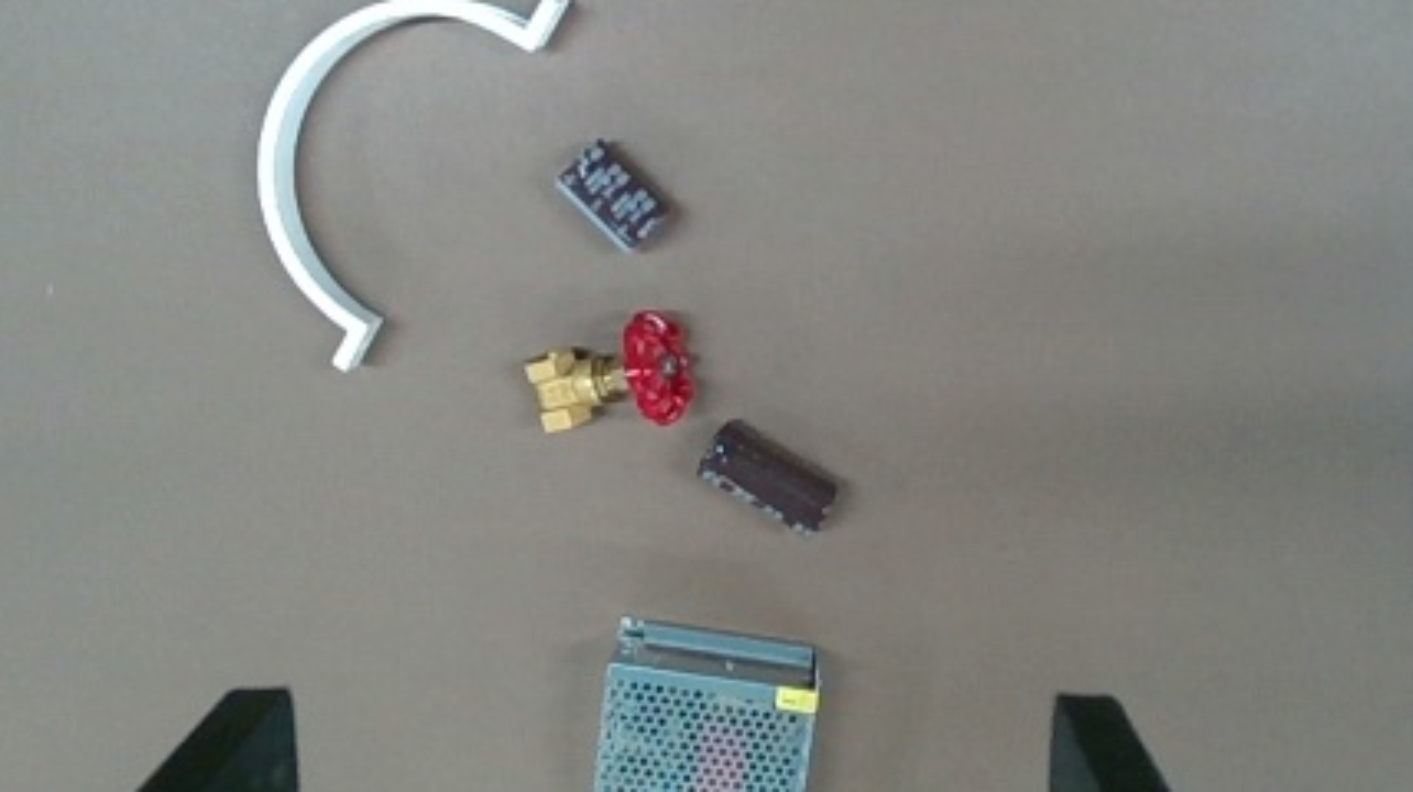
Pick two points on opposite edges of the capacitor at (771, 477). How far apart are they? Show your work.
Physical size ~ 6.4 cm
Edge pixels: (711, 443), (831, 512)
Apparent size = sqrt((831 - 711)**2 + (512 - 443)**2) = 138 px
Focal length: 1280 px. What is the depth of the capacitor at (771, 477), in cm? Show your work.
Distance from the camera = focal length * physical size / apparent size = 1280 * 6.4 / 138 = 59.4 cm
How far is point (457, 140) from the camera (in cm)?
59.9
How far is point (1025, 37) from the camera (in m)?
0.582
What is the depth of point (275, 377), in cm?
61.9
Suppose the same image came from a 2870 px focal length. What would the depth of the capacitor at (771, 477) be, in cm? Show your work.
Distance from the camera = focal length * physical size / apparent size = 2870 * 6.4 / 138 = 133.1 cm
